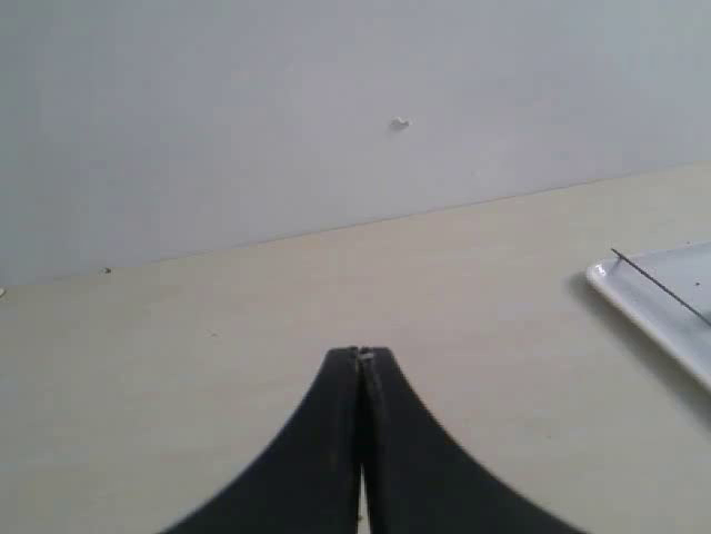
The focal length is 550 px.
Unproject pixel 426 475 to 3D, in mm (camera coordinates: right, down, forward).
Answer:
(9, 30, 70)

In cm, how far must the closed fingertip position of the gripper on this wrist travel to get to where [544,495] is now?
25.8

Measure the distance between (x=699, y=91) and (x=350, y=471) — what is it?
2.596 ft

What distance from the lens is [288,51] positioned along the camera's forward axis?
1.994 feet

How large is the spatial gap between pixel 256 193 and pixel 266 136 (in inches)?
2.83

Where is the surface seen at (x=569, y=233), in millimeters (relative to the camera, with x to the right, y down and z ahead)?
(238, -10, 609)

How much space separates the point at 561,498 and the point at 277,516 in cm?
31.1

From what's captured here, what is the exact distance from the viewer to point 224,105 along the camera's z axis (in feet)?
2.040

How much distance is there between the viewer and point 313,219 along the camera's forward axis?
69.8 centimetres

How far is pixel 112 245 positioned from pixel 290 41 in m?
0.325

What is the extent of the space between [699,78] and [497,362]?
0.506 meters

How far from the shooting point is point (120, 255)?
0.680 metres

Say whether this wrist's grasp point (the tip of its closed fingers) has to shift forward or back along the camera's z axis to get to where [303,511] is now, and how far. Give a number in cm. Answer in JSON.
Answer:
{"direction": "back", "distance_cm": 5.8}

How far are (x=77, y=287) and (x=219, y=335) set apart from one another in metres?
0.246

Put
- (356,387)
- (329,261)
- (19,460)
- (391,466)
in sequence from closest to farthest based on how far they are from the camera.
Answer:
(391,466)
(356,387)
(19,460)
(329,261)

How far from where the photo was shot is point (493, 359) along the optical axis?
1.426 ft

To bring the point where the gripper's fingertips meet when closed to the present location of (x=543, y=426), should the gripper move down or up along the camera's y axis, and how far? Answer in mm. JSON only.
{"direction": "down", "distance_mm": 91}

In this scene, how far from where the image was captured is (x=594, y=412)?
373 mm

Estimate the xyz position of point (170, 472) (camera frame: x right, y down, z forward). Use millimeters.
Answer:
(-125, 157, 376)

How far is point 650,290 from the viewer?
0.487 meters

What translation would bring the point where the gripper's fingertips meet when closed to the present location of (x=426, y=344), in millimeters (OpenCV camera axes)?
(59, 55, 344)

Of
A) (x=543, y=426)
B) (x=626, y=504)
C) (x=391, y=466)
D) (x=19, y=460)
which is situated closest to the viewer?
(x=391, y=466)

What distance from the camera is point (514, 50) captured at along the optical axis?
0.642 m

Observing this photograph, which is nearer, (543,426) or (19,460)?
(543,426)

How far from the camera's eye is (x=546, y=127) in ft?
2.259

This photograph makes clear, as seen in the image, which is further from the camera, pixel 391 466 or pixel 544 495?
pixel 544 495

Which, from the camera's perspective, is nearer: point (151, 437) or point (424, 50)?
point (151, 437)
